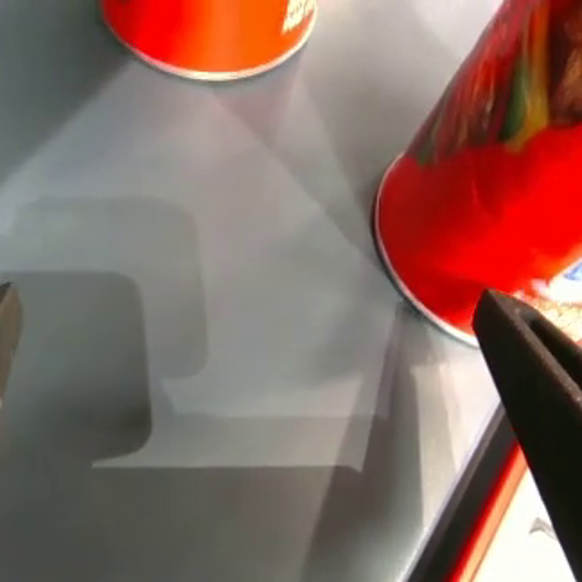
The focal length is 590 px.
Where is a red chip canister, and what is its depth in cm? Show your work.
Pixel: (205, 38)
Edge pixels: (121, 40), (304, 40)
Span in pixels = 304 - 121 = 183 px
Actual span ≈ 5.3 cm
Distance from the camera = focal length × actual span / span in pixels = 590 × 5.3 / 183 = 17.1 cm
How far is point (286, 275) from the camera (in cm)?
15.3
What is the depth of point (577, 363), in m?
0.10
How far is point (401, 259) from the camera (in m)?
0.15
